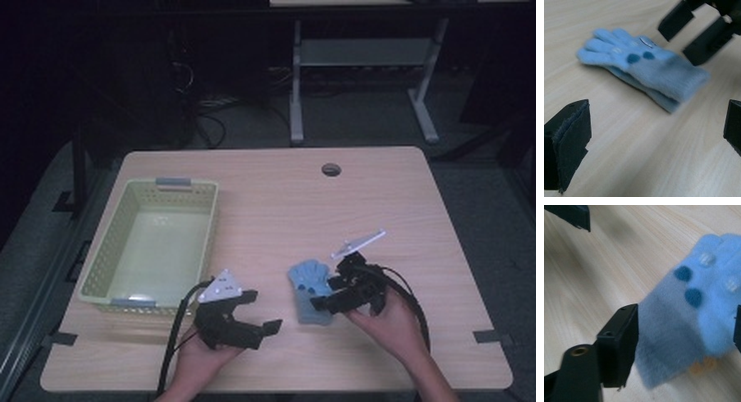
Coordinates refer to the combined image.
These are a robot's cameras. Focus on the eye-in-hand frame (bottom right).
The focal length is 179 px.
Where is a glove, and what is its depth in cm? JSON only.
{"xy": [717, 312], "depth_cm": 13.4}
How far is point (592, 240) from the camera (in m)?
0.209
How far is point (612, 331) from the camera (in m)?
0.070
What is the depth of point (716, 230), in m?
0.169
